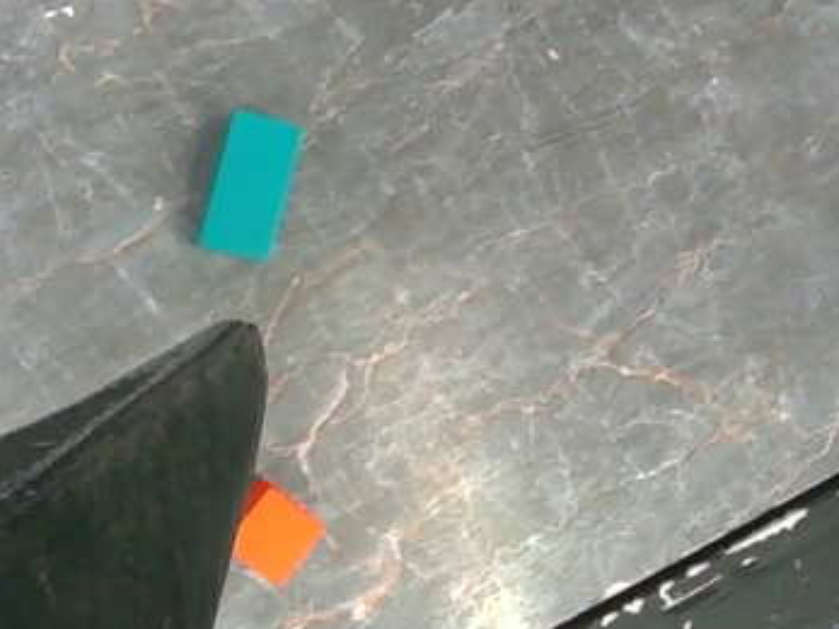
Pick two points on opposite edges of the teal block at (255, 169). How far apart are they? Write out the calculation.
Real size ≈ 4.9 cm
Opposite edges: (234, 253), (269, 117)
Size in pixels = √((269 - 234)² + (253 - 117)²) = 140 px
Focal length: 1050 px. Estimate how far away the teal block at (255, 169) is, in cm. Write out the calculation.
Distance from the camera = focal length × real size / size in pixels = 1050 × 4.9 / 140 = 36.8 cm
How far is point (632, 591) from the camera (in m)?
0.45
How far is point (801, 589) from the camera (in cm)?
47.7
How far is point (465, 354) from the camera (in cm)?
42.0
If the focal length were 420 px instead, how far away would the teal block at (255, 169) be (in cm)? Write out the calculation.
Distance from the camera = focal length × real size / size in pixels = 420 × 4.9 / 140 = 14.7 cm
